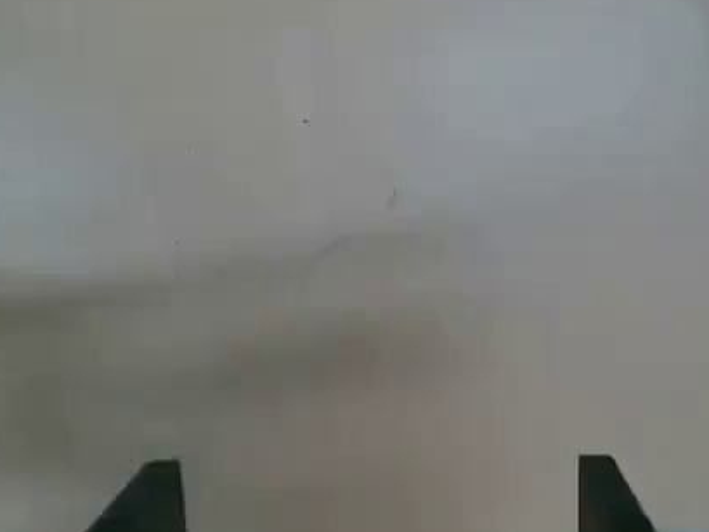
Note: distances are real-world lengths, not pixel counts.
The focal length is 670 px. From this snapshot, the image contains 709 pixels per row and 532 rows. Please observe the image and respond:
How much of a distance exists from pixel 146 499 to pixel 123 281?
513 mm

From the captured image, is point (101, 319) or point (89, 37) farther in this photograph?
point (101, 319)

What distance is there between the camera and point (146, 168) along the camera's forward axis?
1.949ft

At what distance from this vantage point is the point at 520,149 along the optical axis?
0.55 meters

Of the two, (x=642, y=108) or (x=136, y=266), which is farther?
(x=136, y=266)

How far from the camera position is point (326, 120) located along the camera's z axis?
568 millimetres

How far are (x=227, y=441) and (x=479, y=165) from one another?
0.33m

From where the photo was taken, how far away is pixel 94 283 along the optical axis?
24.26 inches

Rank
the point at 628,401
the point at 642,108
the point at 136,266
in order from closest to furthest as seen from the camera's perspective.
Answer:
the point at 642,108
the point at 628,401
the point at 136,266

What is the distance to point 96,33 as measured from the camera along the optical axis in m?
0.58

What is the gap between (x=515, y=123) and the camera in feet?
1.80

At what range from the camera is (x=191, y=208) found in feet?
1.95

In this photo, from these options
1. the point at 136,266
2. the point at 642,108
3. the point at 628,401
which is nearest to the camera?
the point at 642,108

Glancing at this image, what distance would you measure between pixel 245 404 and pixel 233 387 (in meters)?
0.02

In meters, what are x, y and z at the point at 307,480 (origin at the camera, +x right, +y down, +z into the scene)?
(-0.040, 0.192, 0.620)

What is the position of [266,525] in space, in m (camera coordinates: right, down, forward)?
(-0.078, 0.235, 0.632)

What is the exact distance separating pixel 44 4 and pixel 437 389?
47.1 centimetres

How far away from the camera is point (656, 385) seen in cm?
56.6

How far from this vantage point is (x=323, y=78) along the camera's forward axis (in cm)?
56.2

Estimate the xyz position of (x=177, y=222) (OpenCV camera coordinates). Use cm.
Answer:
(-15.1, -3.8, 59.8)

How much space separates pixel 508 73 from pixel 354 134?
0.14 metres

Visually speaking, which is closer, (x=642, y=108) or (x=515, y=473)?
(x=642, y=108)

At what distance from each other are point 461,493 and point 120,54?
0.48 metres
